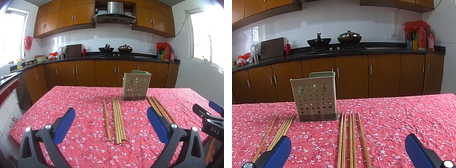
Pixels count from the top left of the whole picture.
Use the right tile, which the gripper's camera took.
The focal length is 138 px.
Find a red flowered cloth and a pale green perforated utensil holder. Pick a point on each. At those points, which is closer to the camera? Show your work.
Red flowered cloth: pixel (426, 130), depth ≈ 34.6 cm
Pale green perforated utensil holder: pixel (315, 99), depth ≈ 40.6 cm
Comparison: 34.6 < 40.6
Answer: red flowered cloth
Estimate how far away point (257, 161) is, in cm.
6.8
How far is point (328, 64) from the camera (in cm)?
150.2
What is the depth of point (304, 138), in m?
0.347
